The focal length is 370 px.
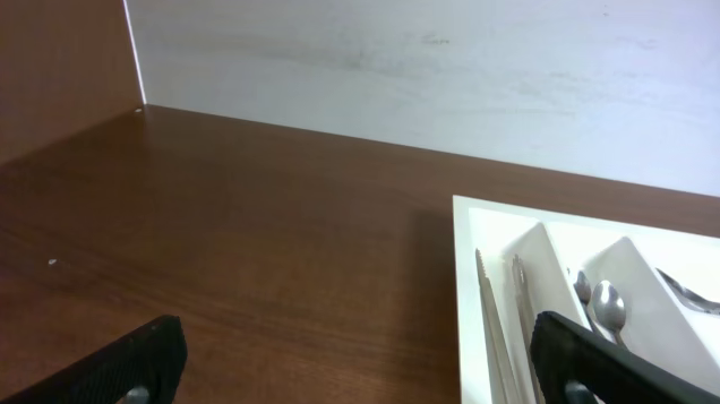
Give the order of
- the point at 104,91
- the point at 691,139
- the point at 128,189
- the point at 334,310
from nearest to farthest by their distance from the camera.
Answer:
1. the point at 334,310
2. the point at 128,189
3. the point at 691,139
4. the point at 104,91

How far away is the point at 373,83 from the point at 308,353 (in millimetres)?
438

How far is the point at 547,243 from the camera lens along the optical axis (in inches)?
13.63

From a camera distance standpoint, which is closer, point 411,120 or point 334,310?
point 334,310

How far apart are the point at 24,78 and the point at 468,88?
614mm

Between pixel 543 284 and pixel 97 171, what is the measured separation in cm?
54.0

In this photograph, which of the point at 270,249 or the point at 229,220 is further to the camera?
the point at 229,220

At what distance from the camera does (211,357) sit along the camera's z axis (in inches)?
10.64

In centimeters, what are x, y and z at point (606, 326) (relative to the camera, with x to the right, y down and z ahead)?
(21.8, 11.0, 32.1)

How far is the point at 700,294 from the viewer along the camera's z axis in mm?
358

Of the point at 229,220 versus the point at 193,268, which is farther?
the point at 229,220

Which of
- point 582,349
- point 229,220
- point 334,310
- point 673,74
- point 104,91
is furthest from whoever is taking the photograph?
point 104,91

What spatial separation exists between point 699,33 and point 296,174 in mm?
555

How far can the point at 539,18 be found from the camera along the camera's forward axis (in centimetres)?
49.6

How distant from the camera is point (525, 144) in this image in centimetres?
58.3

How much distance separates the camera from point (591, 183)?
56.4 cm

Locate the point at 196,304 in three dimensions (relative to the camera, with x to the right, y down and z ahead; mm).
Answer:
(-138, 87, 309)

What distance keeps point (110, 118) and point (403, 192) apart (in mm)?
520

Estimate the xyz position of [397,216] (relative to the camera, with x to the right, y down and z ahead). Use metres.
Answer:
(0.046, 0.018, 0.444)

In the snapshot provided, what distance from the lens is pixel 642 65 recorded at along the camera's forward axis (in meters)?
0.497

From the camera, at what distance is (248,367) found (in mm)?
266

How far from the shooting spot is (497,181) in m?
0.543

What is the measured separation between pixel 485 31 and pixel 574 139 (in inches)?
8.58
